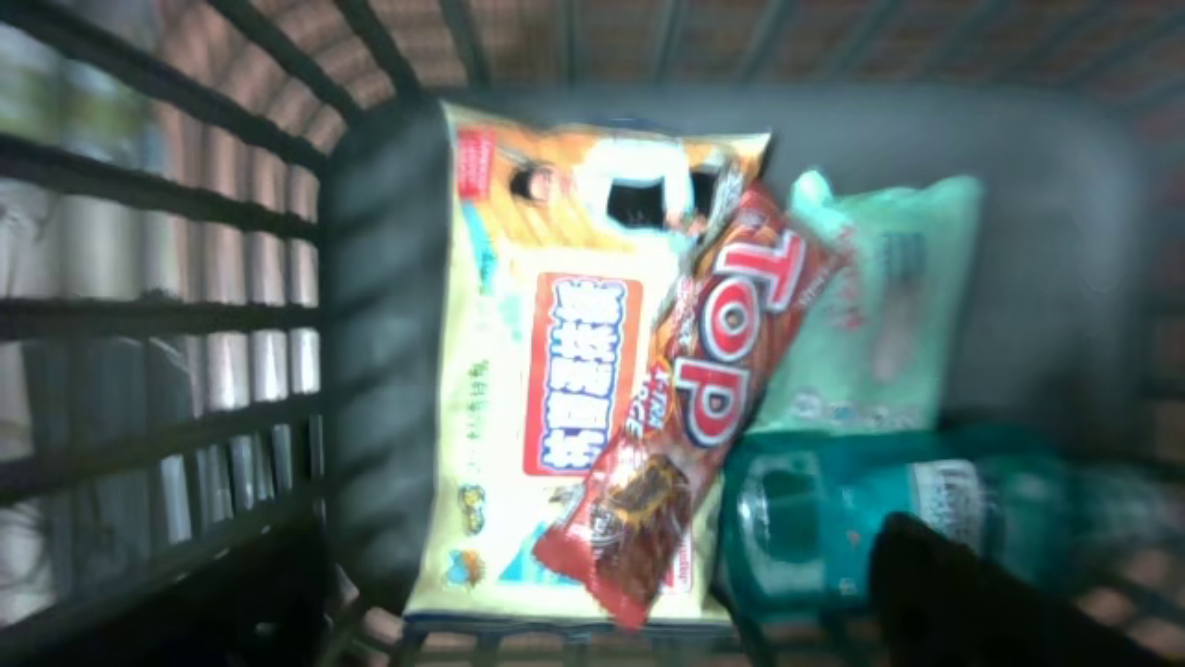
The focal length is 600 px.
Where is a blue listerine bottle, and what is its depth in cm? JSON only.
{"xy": [817, 488], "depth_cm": 23.3}
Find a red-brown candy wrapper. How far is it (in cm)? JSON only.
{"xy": [750, 284], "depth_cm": 23.0}
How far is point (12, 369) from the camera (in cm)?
13.1
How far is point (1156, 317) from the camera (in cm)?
25.5
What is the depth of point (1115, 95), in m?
0.247
